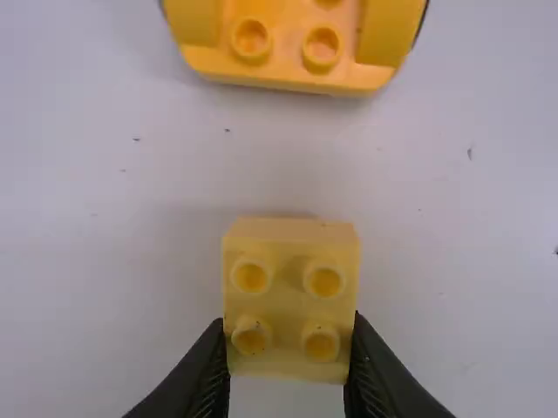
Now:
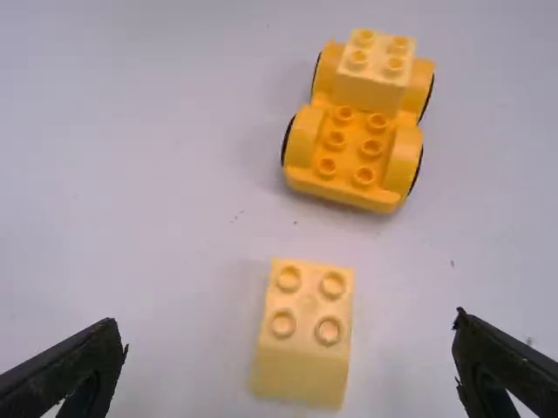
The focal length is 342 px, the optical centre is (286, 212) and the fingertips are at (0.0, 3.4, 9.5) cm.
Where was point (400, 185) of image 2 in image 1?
[393, 47]
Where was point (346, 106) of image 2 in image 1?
out of view
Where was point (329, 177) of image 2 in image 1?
[259, 59]
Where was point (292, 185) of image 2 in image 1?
[204, 75]
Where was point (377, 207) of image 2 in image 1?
[354, 94]
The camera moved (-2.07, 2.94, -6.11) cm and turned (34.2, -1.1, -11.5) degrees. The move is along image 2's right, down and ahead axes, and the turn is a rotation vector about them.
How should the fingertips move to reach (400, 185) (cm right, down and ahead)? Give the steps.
Same point in image 1: (393, 47)
Lens distortion: small
Without the rotation = (393, 47) rotated by (-34.2, 1.1, 11.5) degrees = (401, 284)
Shift in y = 284 - 185 = 99 px
Pixels from centre = 284 - 212 = 72 px
Depth = (focal length * move down - pixels from centre * move ahead) / shift = (342 * 2.94 - 72 * (-6.11)) / 99 = (1005.48 - (-439.92)) / 99 = 1445.4 / 99 = 14.6 cm
Right of the camera = (x - centre x) * depth / focal length = (400 - 286) * 14.6 / 342 = 4.9 cm
Down from the camera = (y - centre y) * depth / focal length = (185 - 212) * 14.6 / 342 = -1.2 cm
Offset = (right, down, depth) - fingertips = (4.9, -1.2, 14.6) - (0.0, 3.4, 9.5) = (4.9, -4.6, 5.1) cm
Between the fingers? no
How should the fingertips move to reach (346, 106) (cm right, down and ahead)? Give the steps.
Same point in image 1: out of view, so can't triangulate
Depth by eye ~ 16.2 cm
Right of the camera = (x - centre x) * depth / focal length = (346 - 286) * 16.2 / 342 = 2.8 cm
Down from the camera = (y - centre y) * depth / focal length = (106 - 212) * 16.2 / 342 = -5.0 cm
Offset = (right, down, depth) - fingertips = (2.8, -5.0, 16.2) - (0.0, 3.4, 9.5) = (2.8, -8.4, 6.7) cm
Between the fingers? no
